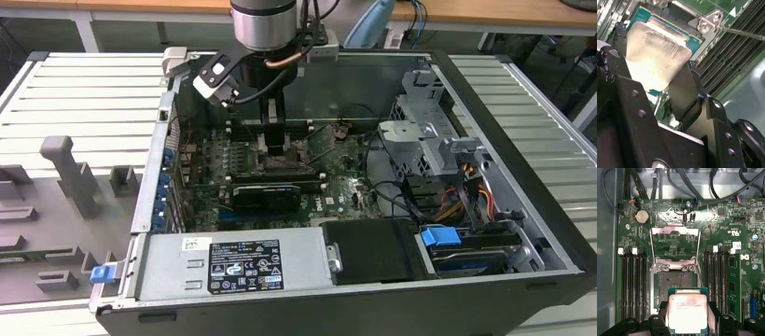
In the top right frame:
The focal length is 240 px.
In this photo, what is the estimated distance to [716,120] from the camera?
0.108m

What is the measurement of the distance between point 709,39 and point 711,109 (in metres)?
0.101

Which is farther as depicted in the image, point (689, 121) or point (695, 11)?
point (695, 11)

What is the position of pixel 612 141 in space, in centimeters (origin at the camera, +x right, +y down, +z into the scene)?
(-2.1, 1.8, 7.0)

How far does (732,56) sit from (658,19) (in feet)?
0.337

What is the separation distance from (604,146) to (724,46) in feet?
0.541

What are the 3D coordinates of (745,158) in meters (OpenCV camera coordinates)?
(0.028, 0.033, 0.112)

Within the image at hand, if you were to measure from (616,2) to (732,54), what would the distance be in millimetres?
110

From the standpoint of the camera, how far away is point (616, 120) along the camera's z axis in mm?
76

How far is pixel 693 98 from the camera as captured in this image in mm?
131

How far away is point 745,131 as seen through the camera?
0.385ft

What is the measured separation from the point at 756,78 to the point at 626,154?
18.5 cm

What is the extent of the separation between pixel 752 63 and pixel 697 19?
0.070m

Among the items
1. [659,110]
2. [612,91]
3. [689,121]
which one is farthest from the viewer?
[659,110]

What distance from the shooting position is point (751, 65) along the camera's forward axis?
0.229 meters

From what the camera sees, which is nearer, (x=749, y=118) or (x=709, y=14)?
(x=709, y=14)

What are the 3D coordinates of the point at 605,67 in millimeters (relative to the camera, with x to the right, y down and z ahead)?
(-32, -7, 97)

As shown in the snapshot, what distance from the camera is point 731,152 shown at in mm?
93

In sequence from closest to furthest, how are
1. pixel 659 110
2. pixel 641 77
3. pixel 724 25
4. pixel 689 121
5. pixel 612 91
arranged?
pixel 612 91
pixel 689 121
pixel 641 77
pixel 724 25
pixel 659 110

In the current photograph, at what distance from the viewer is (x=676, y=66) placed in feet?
0.502

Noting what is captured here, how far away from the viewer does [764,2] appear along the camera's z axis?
0.632 feet

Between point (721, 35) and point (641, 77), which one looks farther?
point (721, 35)

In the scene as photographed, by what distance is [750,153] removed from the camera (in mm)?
111
